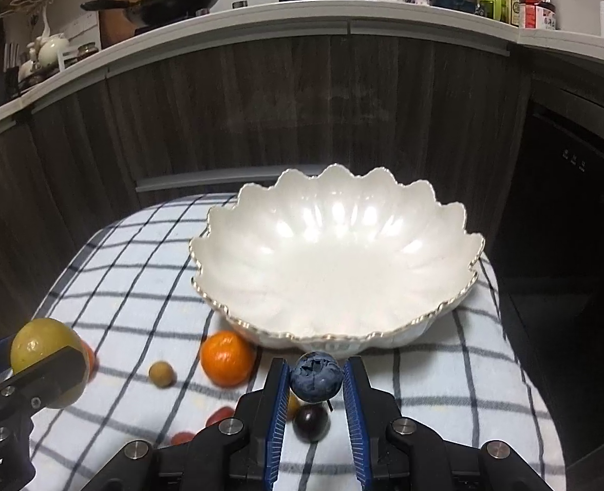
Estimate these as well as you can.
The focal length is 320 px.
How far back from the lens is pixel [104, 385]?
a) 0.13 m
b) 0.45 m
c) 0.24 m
c) 0.24 m
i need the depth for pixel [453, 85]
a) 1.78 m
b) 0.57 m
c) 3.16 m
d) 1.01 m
b) 0.57 m
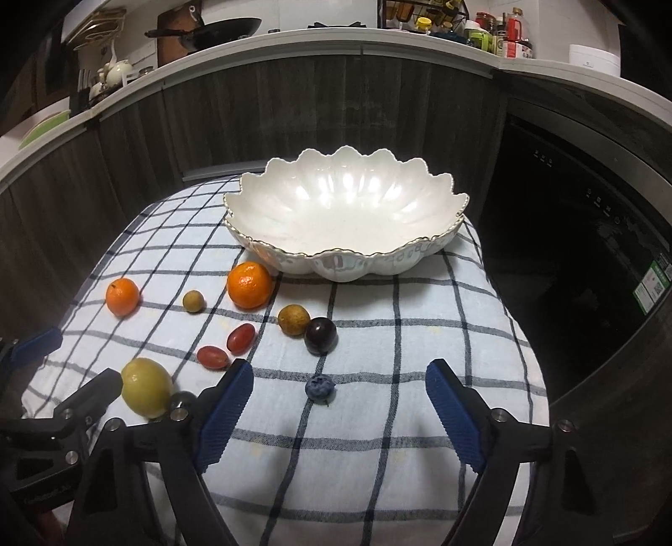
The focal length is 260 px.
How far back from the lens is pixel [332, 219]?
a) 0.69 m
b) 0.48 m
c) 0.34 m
c) 0.34 m
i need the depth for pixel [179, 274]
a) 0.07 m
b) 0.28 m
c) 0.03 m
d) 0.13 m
b) 0.28 m
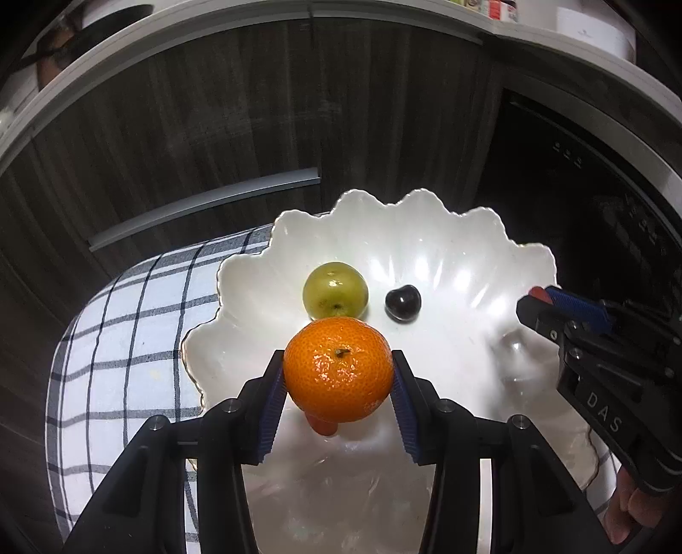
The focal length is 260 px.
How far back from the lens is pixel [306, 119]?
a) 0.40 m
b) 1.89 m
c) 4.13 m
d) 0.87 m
a) 0.40 m
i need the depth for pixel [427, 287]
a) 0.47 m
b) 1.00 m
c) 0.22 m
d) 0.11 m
c) 0.22 m
